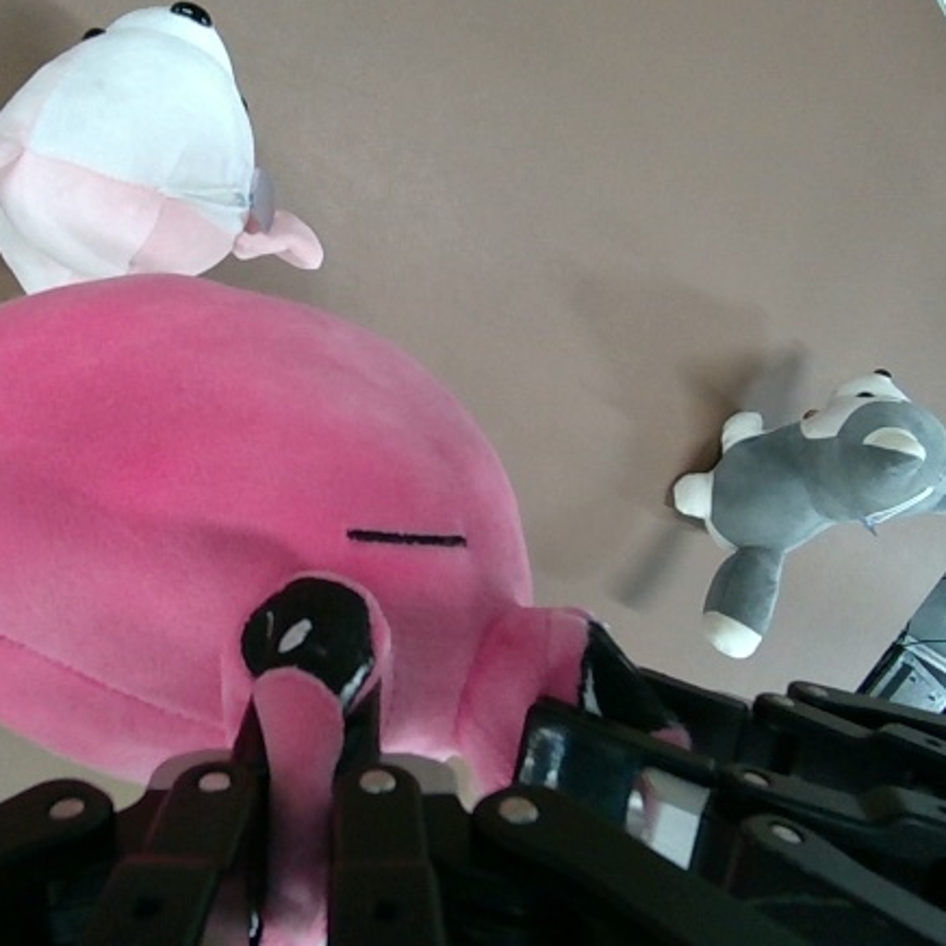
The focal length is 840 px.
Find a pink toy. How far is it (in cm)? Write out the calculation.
Location: (109, 467)
Edge pixels: (12, 727), (452, 395)
Size in pixels = sqrt((452 - 12)**2 + (727 - 395)**2) = 551 px
Physical size ~ 12.4 cm
Depth = focal length * physical size / size in pixels = 840 * 12.4 / 551 = 18.9 cm
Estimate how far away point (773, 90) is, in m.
0.63
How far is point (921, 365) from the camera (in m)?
0.84
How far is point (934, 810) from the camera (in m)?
0.15
